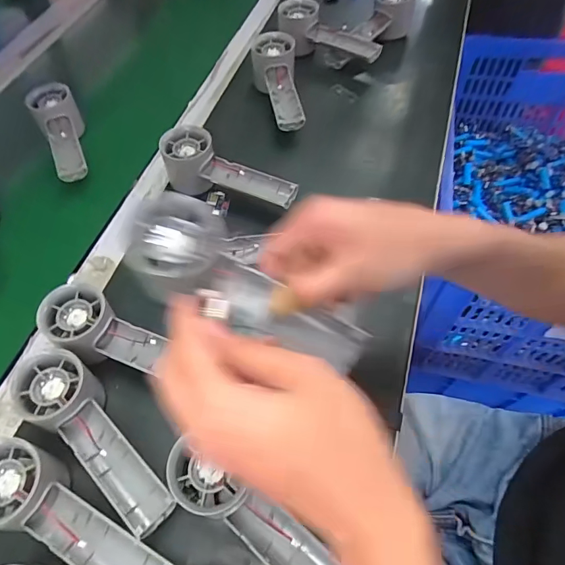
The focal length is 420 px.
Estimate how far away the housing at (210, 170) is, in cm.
47.5
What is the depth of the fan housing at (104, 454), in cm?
33.3
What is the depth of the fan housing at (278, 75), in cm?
55.6
